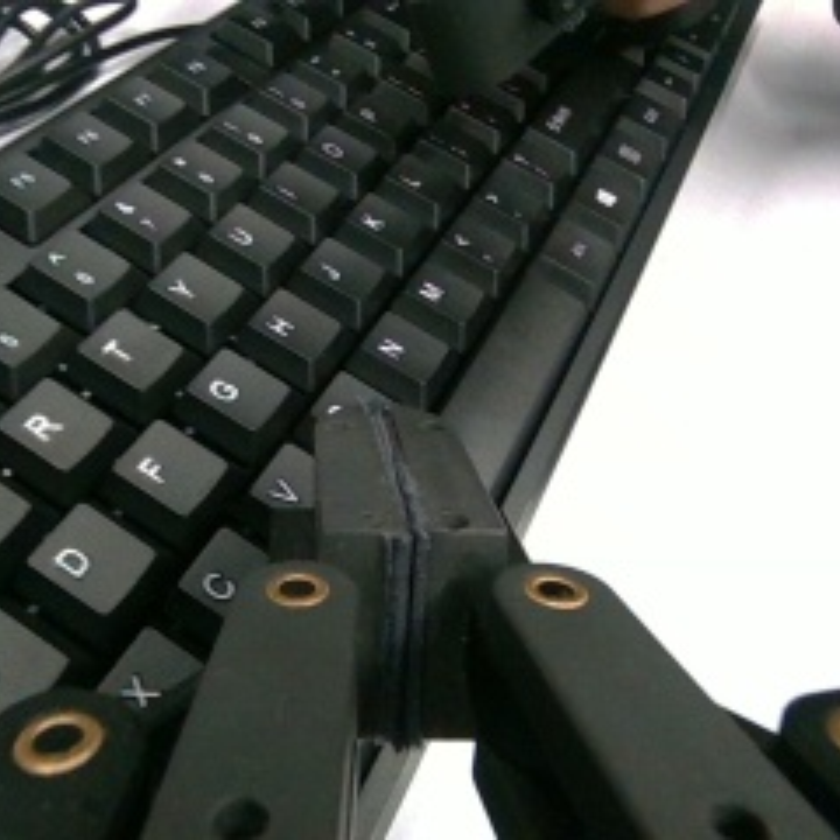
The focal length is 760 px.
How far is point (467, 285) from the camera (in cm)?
15.9
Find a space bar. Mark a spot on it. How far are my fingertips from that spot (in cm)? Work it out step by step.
Where the fingertips would meet: pixel (376, 470), depth ≈ 11.4 cm
Space bar: pixel (498, 400), depth ≈ 14.5 cm
Forward = object depth - fingertip depth = 14.5 - 11.4 = 3.1 cm
Right of the fingertips ≈ 2.6 cm
Down from the fingertips ≈ -1.1 cm
Straight-line distance = sqrt(forward^2 + right^2 + down^2) = sqrt(3.1^2 + 2.6^2 + (-1.1)^2) = 4.2 cm
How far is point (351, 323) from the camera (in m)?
0.15
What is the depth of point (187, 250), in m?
0.15
